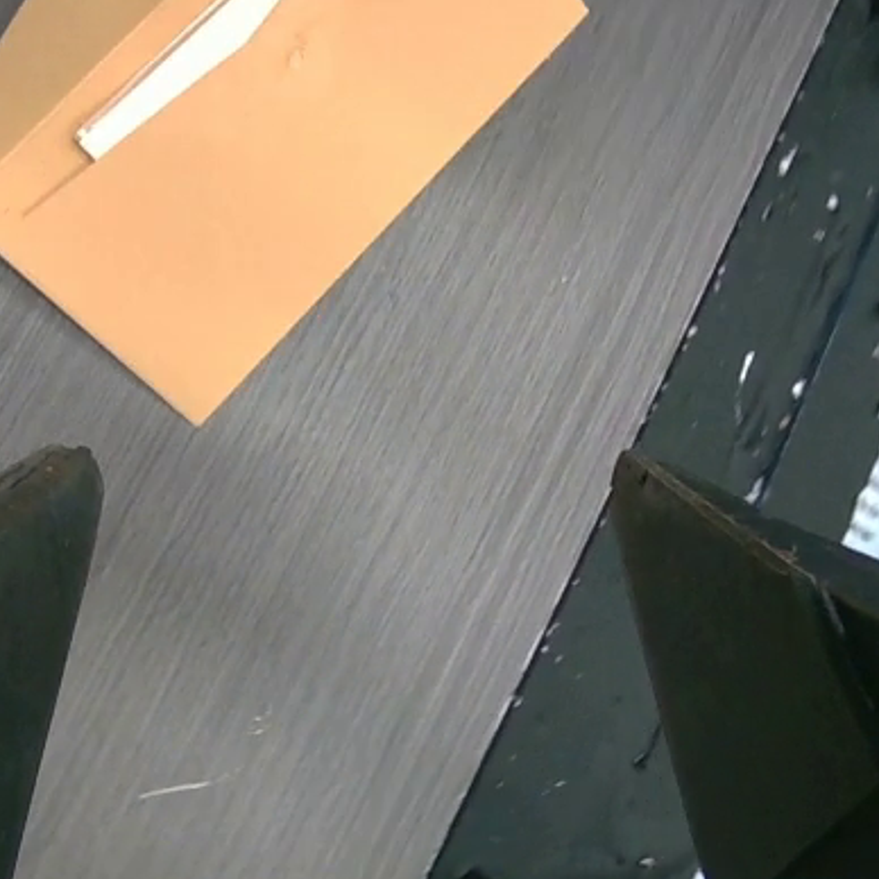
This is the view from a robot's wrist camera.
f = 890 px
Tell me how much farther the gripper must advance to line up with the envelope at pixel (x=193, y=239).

0.155 metres.

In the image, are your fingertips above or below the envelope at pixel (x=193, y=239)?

Below.

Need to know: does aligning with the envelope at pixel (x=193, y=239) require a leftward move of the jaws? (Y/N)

Y.

